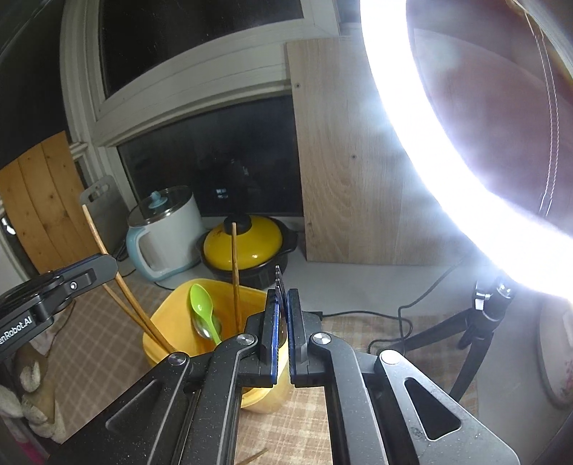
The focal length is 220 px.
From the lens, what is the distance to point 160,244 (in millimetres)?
403

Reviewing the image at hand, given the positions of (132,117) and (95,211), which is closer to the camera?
(132,117)

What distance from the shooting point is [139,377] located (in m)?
0.247

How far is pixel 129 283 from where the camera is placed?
445mm

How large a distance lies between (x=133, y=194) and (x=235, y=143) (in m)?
0.442

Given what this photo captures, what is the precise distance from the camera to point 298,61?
27.1 cm

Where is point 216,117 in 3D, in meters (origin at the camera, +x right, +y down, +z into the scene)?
(-0.157, -0.261, 0.437)

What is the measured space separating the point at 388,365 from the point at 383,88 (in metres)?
0.148

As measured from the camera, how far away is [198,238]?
46.8cm

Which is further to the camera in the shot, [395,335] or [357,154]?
[357,154]

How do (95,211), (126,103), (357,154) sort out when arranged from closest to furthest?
(357,154)
(126,103)
(95,211)

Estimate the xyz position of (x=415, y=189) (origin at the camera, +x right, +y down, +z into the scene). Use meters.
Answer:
(0.215, -0.072, 0.322)

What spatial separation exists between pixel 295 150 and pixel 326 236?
0.636ft

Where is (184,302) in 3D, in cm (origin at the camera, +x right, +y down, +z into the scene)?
(-11.7, 8.0, 22.7)

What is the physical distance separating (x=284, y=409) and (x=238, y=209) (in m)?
0.481

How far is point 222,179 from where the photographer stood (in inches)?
21.09

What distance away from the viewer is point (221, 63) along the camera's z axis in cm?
31.0

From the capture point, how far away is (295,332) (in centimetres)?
8.3

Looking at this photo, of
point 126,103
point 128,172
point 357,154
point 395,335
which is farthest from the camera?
point 128,172

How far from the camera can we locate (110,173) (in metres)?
0.534

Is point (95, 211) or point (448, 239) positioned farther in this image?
point (95, 211)

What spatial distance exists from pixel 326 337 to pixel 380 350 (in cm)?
24.5

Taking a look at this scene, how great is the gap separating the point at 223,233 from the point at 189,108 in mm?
285
